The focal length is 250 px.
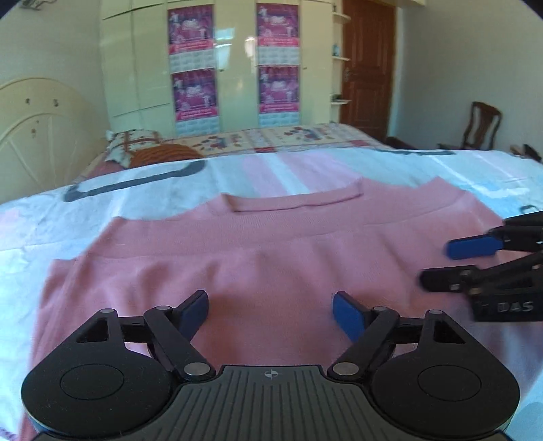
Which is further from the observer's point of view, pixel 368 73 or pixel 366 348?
pixel 368 73

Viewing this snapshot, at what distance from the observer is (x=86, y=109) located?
1217 mm

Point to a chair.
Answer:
(482, 126)

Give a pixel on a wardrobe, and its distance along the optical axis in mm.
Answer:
(233, 68), 1797 mm

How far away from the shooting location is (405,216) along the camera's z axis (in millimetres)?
247

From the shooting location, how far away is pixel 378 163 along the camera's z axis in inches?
14.76

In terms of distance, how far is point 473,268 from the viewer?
12.4 centimetres

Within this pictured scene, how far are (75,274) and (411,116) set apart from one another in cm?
353.8

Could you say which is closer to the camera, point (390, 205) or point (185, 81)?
point (390, 205)

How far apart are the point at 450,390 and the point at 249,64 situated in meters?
2.329

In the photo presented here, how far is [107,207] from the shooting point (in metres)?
0.278

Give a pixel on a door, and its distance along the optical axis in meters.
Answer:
(368, 68), 2.459 meters

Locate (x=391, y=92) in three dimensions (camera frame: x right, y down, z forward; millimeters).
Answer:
(1597, -1900, 2724)

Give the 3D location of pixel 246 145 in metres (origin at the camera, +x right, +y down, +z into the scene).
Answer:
(-0.148, -0.519, 1.400)

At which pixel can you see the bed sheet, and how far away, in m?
[305, 170], 0.349 m

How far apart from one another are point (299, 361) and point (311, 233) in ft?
0.409

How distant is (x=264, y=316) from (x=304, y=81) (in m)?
2.402

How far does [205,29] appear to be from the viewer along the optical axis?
1509mm

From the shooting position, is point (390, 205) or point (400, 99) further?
point (400, 99)

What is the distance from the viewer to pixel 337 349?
133mm

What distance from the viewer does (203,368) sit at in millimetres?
61
